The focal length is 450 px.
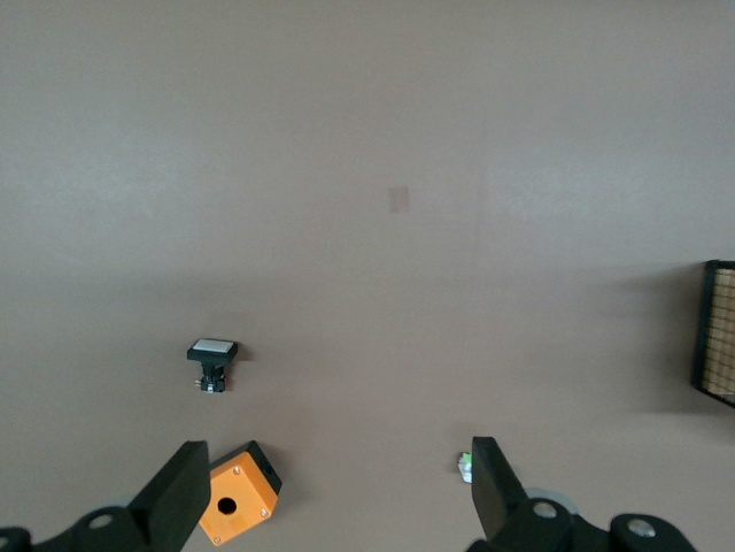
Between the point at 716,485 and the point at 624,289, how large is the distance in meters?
0.281

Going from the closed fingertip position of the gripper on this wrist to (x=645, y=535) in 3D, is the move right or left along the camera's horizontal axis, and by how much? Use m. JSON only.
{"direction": "right", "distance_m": 0.068}

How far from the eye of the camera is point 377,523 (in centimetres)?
56.8

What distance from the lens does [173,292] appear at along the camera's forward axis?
1.758ft

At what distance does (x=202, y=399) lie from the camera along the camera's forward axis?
55.1 centimetres

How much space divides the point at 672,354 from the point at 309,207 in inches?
18.62

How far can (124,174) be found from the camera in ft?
1.705

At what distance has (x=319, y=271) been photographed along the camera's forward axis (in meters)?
0.530

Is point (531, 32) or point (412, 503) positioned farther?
point (412, 503)

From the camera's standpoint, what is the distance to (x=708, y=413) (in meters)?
0.545

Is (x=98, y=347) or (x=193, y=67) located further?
(x=98, y=347)

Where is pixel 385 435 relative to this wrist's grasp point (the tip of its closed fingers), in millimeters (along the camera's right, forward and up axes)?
(28, 389, -130)

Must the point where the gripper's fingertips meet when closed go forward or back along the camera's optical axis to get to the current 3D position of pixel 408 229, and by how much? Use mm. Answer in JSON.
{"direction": "forward", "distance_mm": 359}

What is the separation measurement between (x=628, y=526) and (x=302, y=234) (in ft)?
1.518

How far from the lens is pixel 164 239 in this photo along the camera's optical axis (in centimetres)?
52.8

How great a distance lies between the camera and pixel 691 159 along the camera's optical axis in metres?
0.510

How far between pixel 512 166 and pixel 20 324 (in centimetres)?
62.5

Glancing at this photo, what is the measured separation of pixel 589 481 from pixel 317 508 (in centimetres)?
34.7

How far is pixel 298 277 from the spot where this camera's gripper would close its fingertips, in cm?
38.1

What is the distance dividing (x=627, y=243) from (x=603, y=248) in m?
0.029

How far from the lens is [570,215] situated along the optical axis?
1.703ft

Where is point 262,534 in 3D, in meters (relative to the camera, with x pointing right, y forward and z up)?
(-0.141, 0.572, -0.327)

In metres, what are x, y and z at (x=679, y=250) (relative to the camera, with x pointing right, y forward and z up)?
(0.365, 0.522, 0.036)

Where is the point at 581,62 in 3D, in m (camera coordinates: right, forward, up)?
(0.238, 0.499, 0.247)
